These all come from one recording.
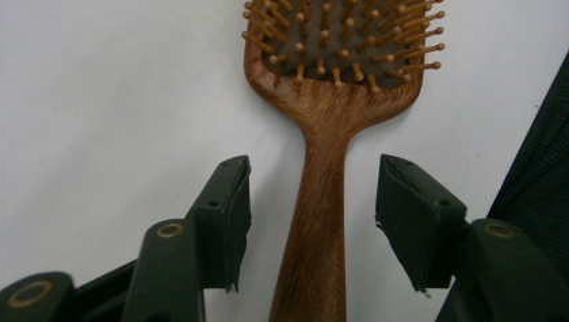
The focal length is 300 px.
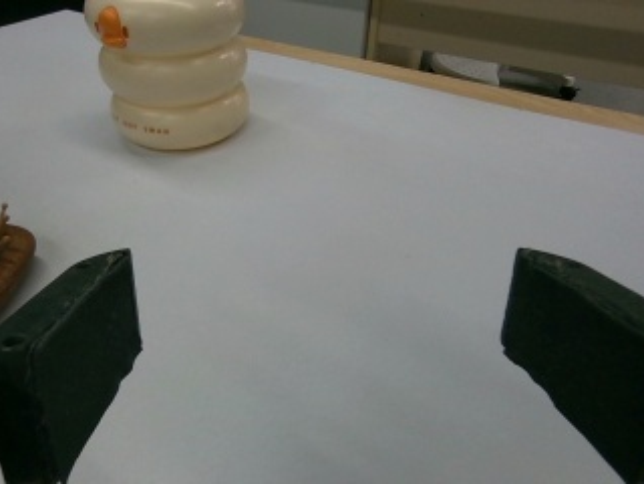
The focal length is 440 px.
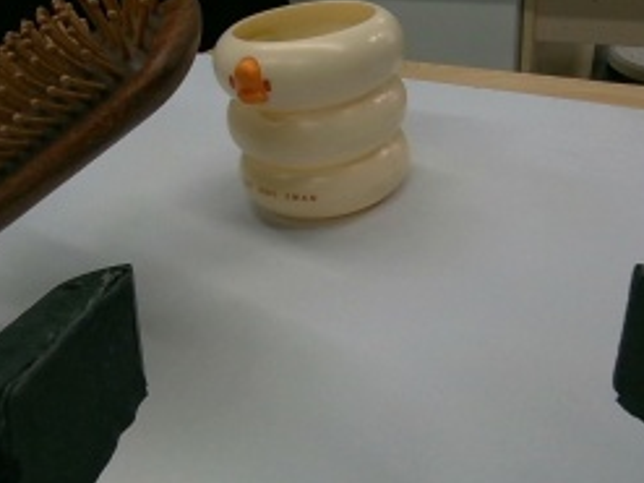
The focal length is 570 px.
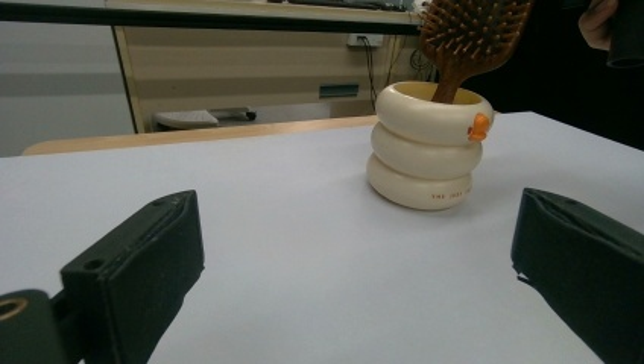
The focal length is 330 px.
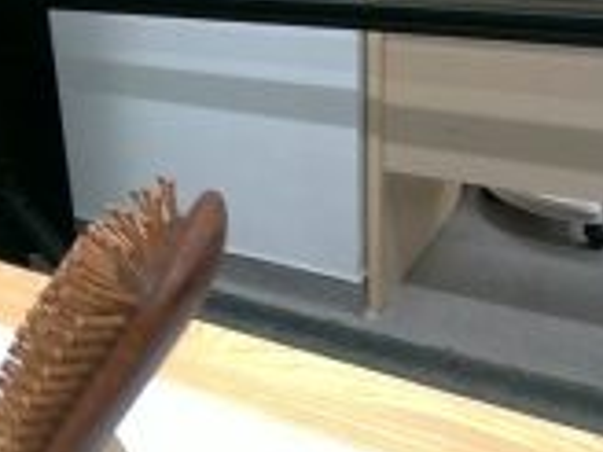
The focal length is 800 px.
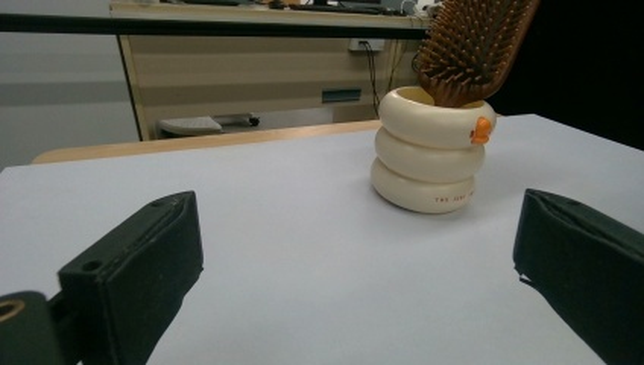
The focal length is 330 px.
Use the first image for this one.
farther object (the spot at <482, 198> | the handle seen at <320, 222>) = The spot at <482, 198>.
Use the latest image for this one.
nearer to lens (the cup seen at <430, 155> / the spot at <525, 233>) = The spot at <525, 233>.
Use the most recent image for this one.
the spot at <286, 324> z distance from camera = 20 centimetres.
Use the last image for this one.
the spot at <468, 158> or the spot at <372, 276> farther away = The spot at <468, 158>.
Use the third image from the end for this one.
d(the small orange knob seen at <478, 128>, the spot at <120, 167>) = 34 centimetres.
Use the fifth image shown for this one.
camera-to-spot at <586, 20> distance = 98 centimetres.
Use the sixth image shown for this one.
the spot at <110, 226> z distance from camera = 27 centimetres.
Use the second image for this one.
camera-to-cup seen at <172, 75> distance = 27 centimetres.
